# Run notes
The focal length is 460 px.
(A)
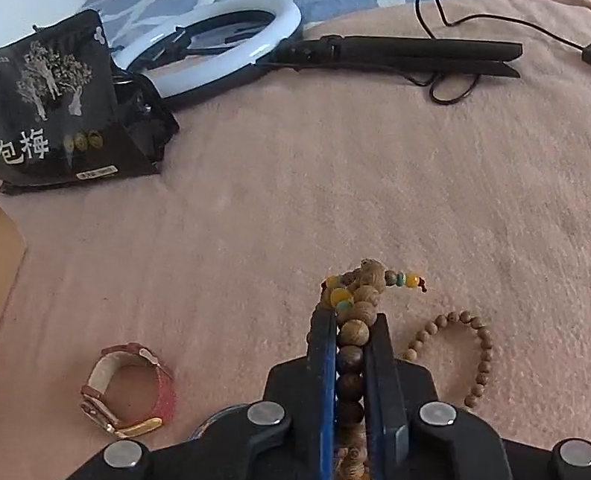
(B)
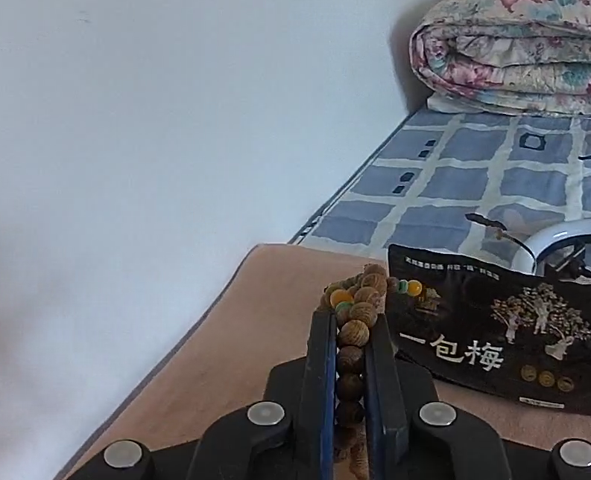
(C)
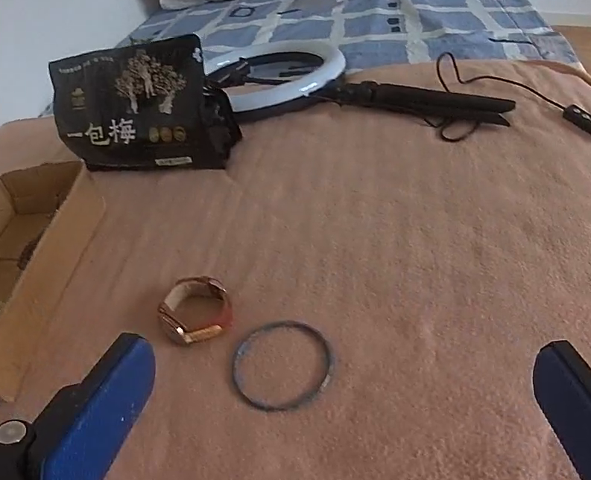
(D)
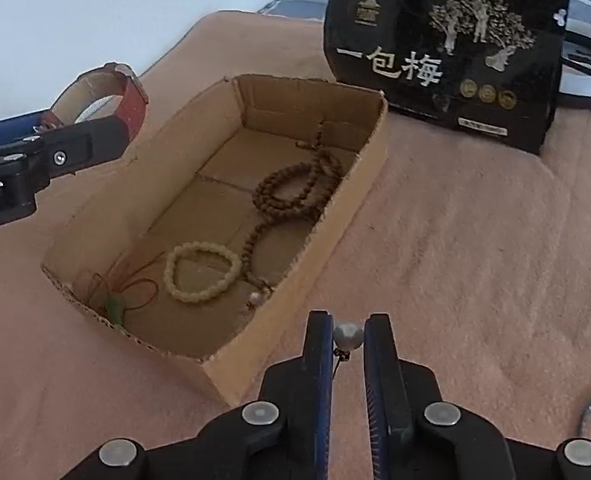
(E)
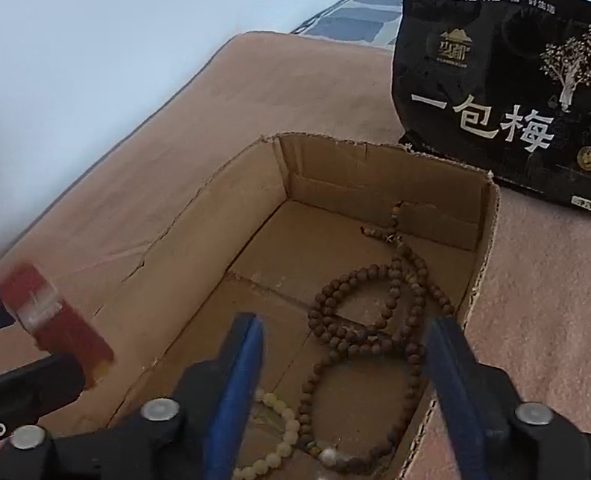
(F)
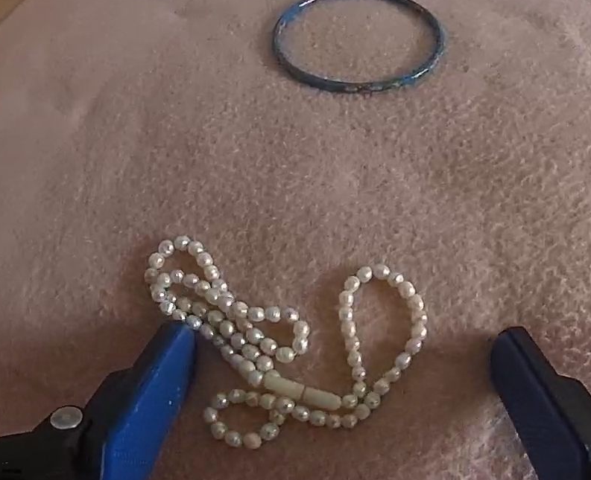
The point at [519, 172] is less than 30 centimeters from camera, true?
Yep.
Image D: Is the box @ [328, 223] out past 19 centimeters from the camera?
Yep.
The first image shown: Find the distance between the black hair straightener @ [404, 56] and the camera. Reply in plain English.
37.1 centimeters, roughly.
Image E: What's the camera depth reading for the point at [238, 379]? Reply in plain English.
It's about 9.2 centimeters away.
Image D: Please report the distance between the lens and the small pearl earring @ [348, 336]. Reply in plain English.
13.2 centimeters from the camera.
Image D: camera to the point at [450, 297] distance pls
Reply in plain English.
It's 29.5 centimeters away.
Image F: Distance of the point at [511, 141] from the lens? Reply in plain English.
Its depth is about 14.1 centimeters.
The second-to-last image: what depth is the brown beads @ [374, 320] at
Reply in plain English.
Around 26.6 centimeters.
